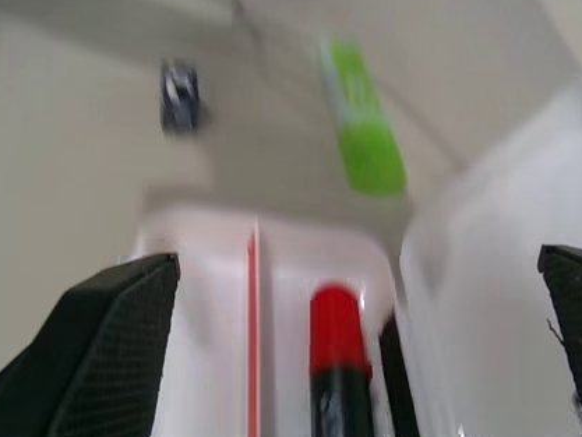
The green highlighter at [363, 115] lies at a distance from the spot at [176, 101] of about 94mm.
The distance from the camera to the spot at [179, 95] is 237mm.
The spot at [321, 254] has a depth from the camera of 216mm.
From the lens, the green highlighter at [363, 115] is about 277mm away.
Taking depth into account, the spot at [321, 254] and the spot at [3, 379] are 160mm apart.
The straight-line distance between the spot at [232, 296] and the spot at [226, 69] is 144mm.
